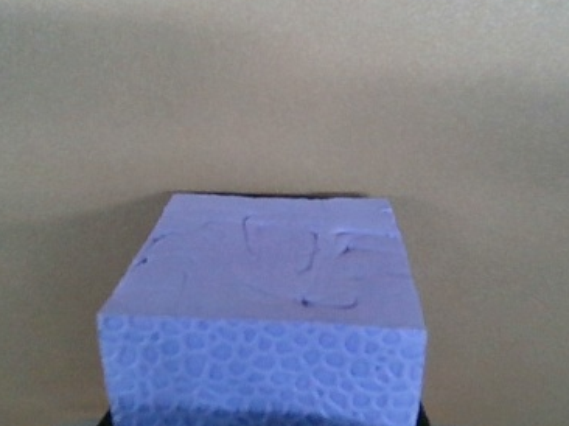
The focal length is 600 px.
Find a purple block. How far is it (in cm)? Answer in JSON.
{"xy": [261, 327], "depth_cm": 10.7}
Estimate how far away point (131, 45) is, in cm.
15.4
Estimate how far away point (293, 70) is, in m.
0.159
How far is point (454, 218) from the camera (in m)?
0.174
